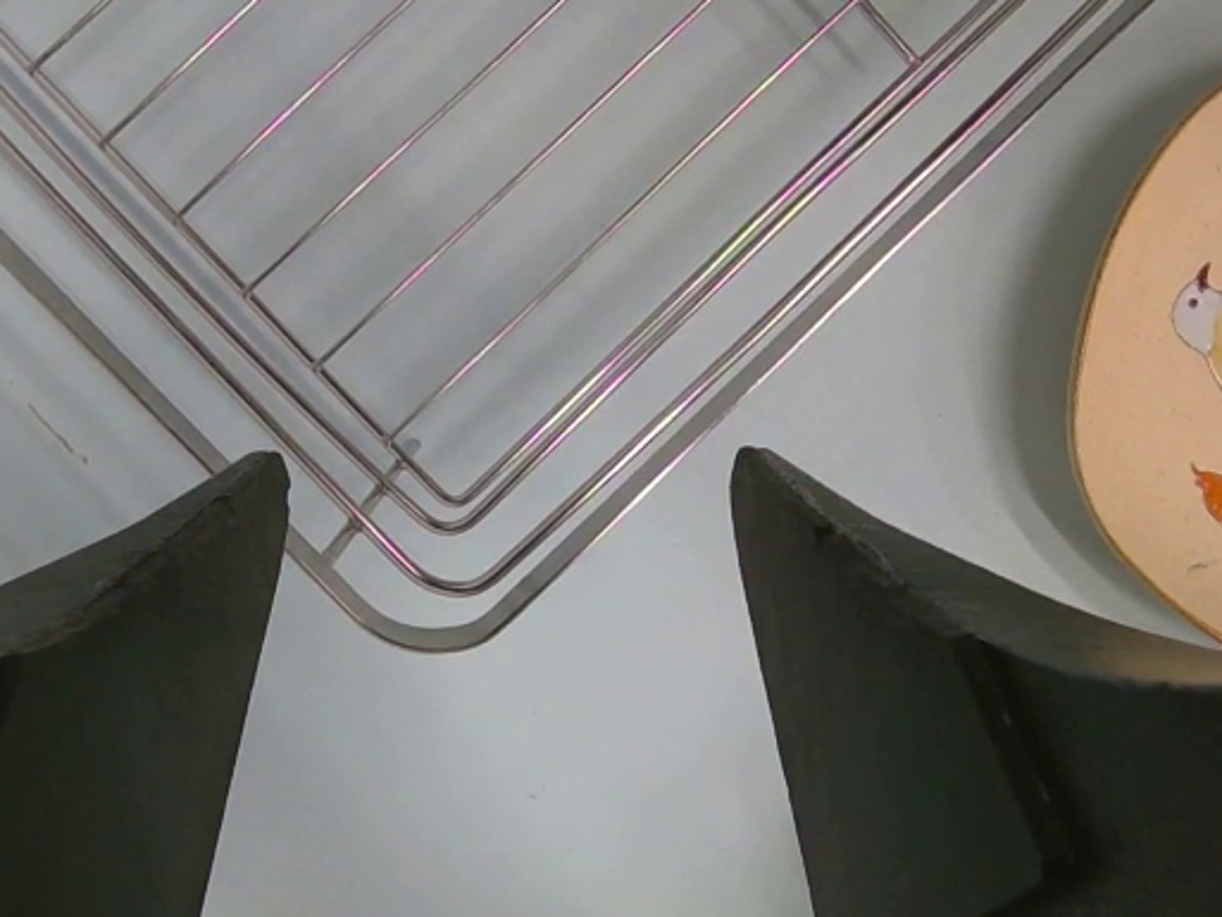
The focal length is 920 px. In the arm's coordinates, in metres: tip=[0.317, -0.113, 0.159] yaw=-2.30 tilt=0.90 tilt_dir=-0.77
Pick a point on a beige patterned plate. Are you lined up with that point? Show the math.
Beige patterned plate: at (1173, 356)
Going straight down, the gripper lands at: (501, 421)
Gap right in the picture ≈ 0.216 m
Gap up in the picture ≈ 0.018 m
Picture right, in the arm's axes = (cos(yaw), sin(yaw)) = (cos(-2.30), sin(-2.30)) = (-0.666, -0.746)
Picture up, in the arm's axes = (-sin(yaw), cos(yaw)) = (0.746, -0.666)
Move = gap right · picture right + gap up · picture up = 0.216 · (-0.666, -0.746) + 0.018 · (0.746, -0.666) = (-0.130, -0.173) m
New position = tip + move = (0.317, -0.113) + (-0.130, -0.173) = (0.187, -0.286) m
Length of the move = √((-0.130)² + (-0.173)²) = 0.216 m
Lined up (within 0.02 m)? 0.216 ≥ 0.02, so no
